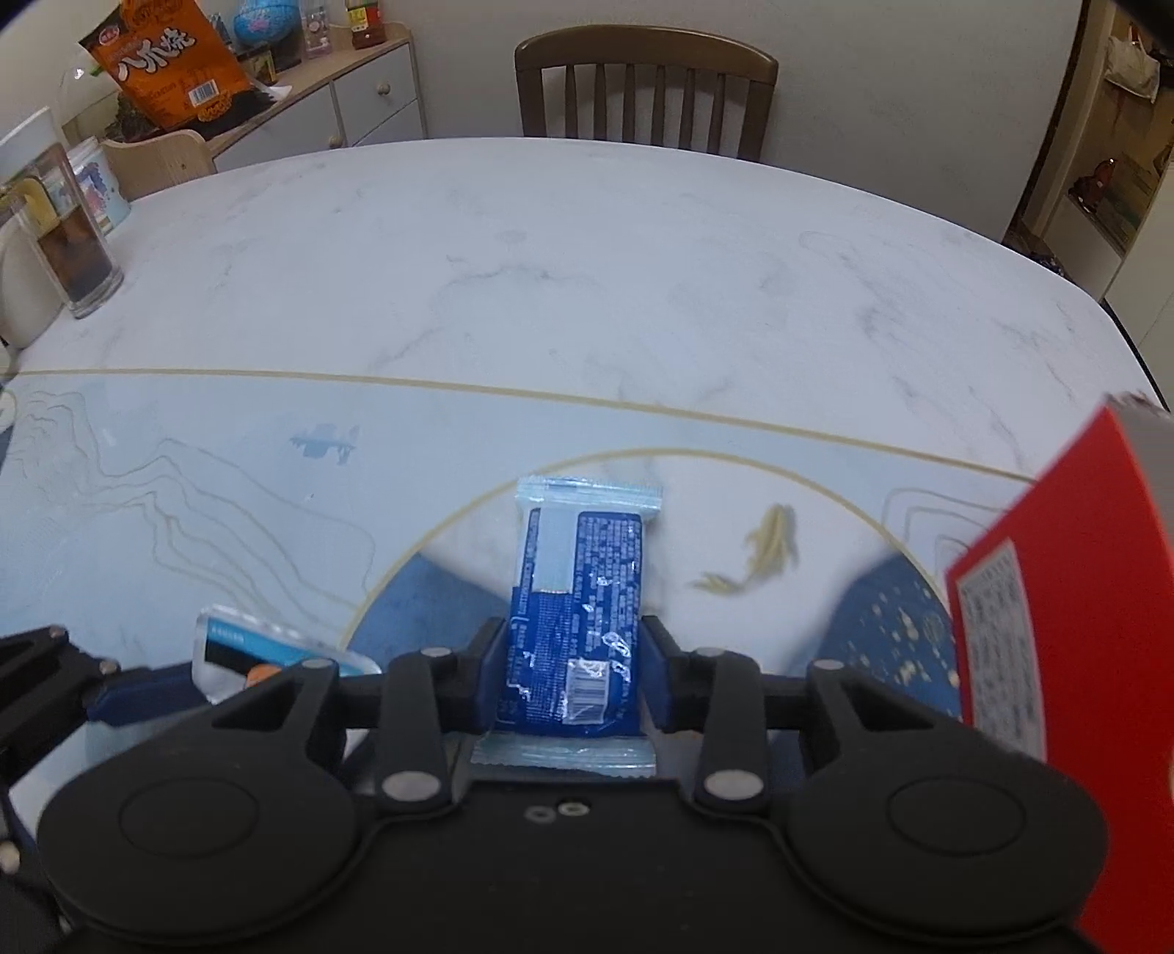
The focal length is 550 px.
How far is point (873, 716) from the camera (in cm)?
7.2
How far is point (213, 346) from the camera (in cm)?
27.0
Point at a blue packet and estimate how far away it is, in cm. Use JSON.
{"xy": [572, 680], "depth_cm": 14.0}
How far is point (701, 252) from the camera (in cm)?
29.8
